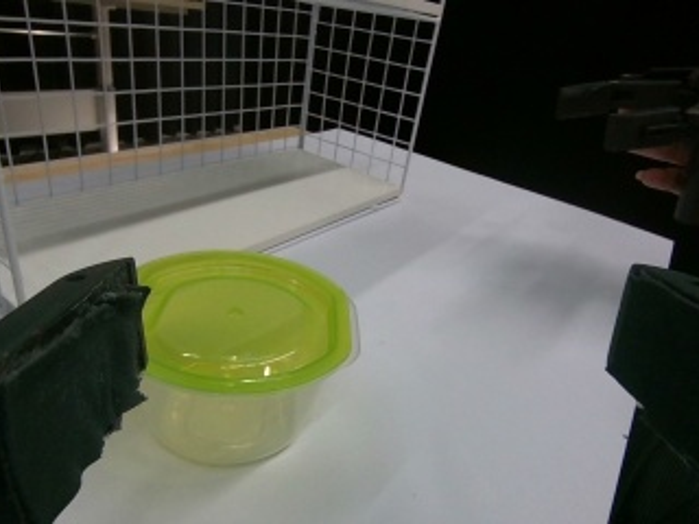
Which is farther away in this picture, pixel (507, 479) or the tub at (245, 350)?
pixel (507, 479)

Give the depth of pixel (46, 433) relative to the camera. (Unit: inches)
2.3

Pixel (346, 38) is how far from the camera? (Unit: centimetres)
69.0

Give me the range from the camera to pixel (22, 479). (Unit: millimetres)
56

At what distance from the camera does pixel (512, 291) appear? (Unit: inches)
15.8

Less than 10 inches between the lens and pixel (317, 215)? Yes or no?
No.

